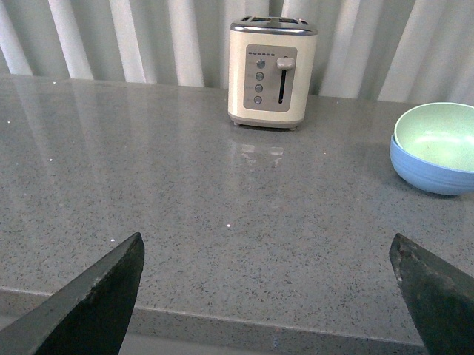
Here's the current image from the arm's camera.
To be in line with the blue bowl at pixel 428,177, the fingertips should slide twenty-three centimetres right.
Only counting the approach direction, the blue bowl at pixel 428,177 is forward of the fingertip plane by twenty-four centimetres.
